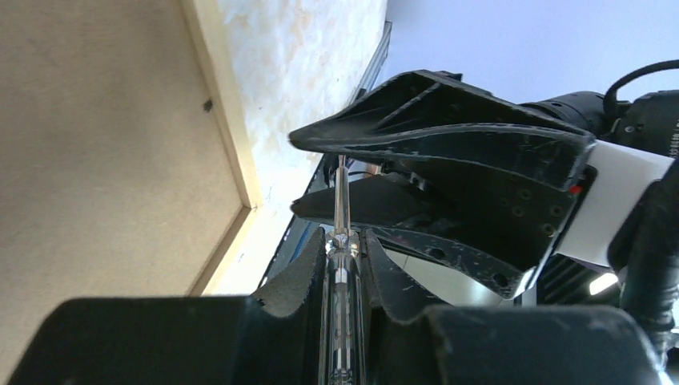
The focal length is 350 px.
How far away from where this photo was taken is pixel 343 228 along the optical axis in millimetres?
138

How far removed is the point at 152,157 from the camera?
15.3 cm

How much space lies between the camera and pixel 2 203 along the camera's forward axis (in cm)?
10.0

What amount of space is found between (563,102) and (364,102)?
12.8 cm

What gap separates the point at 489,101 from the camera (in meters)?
0.158

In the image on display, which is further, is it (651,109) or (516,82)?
(516,82)

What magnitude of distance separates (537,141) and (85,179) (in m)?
0.172

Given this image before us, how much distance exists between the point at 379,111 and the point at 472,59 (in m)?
0.645

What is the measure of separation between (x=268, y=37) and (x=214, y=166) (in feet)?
0.338

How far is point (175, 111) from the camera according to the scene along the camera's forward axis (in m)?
0.160

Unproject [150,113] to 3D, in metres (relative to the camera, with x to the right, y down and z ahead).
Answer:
(-0.082, -0.033, 0.145)

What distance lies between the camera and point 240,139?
8.38 inches

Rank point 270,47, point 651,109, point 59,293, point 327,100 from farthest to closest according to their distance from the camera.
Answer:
point 327,100 > point 270,47 > point 651,109 > point 59,293

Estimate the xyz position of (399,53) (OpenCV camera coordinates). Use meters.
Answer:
(0.121, -0.311, 0.773)

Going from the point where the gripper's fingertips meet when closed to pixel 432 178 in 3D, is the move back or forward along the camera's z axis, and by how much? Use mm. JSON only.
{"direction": "forward", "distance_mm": 49}

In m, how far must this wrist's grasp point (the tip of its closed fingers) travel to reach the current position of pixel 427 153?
0.053

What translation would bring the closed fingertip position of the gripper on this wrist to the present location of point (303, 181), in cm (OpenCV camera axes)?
(-5.1, -3.3, 27.7)

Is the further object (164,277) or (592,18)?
(592,18)

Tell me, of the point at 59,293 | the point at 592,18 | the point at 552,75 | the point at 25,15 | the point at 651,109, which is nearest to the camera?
the point at 25,15

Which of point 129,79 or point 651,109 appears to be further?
point 651,109

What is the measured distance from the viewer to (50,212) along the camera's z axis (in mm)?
114

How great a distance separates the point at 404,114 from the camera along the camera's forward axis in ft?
0.561

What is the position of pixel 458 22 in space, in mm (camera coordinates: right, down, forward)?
(224, -337, 680)

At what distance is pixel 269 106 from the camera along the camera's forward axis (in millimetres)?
275

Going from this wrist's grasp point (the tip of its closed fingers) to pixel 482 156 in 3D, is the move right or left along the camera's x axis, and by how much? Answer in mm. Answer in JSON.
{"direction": "right", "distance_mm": 59}

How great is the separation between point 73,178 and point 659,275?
211mm

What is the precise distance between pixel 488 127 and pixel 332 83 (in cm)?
31.5
